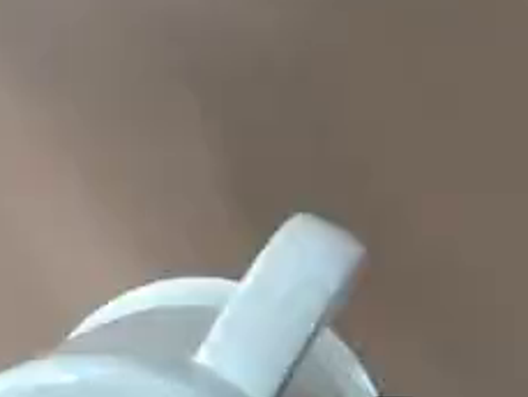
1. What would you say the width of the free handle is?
0.5 inches
